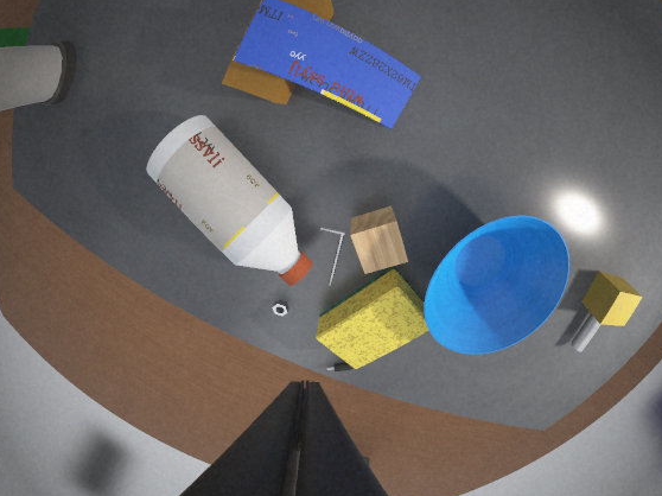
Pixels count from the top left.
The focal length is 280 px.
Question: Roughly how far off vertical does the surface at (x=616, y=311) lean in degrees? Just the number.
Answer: 89

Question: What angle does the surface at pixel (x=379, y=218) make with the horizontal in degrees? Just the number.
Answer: 90

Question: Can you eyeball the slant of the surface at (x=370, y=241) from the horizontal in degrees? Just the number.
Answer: 0

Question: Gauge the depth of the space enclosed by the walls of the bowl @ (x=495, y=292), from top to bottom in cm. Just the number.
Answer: 6.0

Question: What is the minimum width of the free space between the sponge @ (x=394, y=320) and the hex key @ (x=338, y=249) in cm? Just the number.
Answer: 2.2

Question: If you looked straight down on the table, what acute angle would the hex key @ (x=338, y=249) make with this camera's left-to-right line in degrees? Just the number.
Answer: 78

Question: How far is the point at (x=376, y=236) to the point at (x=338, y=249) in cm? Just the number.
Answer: 5.8

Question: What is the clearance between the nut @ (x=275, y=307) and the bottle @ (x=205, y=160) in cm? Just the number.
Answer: 5.8

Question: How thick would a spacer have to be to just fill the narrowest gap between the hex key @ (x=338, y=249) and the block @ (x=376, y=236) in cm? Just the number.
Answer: 1.0

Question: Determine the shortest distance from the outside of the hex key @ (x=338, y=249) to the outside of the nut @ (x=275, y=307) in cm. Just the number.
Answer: 5.6

